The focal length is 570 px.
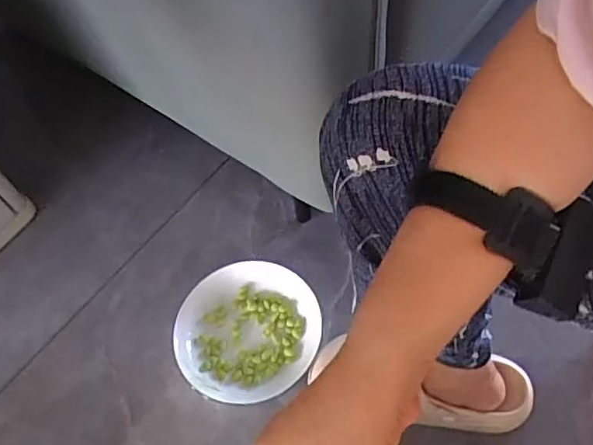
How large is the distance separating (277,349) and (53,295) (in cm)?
33.5

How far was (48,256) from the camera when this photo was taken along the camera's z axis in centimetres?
85.5

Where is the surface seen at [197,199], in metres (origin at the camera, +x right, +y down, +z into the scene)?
(-0.148, -0.035, 0.863)

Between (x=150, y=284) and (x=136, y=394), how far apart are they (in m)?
0.158

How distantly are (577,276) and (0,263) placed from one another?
81.3cm

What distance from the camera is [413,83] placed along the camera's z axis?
354mm

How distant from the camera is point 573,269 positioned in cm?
35.8

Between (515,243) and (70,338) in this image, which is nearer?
(515,243)

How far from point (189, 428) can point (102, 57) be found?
19.80 inches

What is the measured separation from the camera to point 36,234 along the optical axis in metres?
0.881

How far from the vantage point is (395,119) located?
13.73 inches

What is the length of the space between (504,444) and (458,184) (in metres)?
0.476

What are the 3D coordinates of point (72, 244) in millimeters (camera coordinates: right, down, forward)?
(-334, 32, 868)

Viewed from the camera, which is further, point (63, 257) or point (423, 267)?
point (63, 257)

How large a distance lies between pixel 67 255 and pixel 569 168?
2.440ft

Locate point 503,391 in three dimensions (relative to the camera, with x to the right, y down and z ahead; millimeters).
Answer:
(233, 190, 625)

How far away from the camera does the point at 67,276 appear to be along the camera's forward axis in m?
0.830

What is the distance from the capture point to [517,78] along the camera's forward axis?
28.4cm

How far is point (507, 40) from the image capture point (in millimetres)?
319

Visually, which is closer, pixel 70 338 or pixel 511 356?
pixel 511 356

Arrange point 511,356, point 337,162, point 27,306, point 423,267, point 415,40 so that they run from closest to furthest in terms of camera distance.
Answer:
1. point 423,267
2. point 337,162
3. point 511,356
4. point 415,40
5. point 27,306

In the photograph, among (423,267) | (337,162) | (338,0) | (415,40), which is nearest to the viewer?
(423,267)

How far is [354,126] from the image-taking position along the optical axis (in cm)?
35.8
